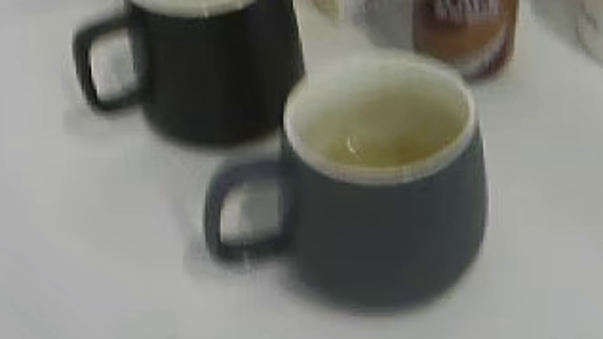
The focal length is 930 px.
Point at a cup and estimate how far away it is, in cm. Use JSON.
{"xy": [383, 239], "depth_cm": 36.3}
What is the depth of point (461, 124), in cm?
38.2
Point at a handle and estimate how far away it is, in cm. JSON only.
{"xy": [88, 35], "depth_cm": 44.9}
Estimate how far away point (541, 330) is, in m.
0.389
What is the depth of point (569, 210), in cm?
43.9
